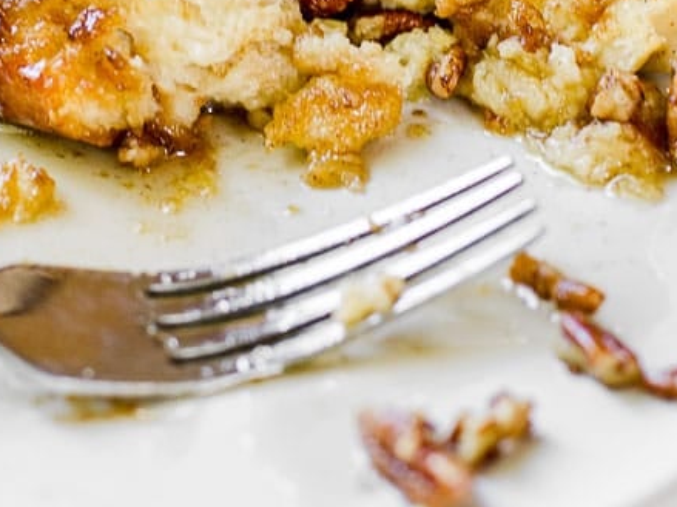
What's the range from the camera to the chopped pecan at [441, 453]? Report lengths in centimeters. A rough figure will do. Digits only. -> 29
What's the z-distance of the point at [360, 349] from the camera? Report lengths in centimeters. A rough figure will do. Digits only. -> 31
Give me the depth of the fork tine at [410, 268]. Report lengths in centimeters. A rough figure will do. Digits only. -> 31
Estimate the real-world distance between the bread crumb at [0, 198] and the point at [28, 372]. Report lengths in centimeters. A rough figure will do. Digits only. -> 3
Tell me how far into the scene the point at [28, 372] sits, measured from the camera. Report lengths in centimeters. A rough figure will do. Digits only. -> 30
